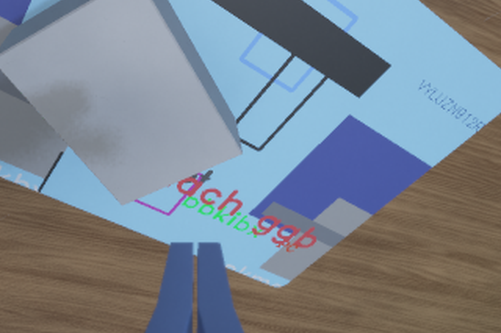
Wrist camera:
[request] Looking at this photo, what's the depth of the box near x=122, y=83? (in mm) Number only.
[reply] 191
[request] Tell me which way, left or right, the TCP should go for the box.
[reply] left
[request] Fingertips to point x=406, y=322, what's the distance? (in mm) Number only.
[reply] 351
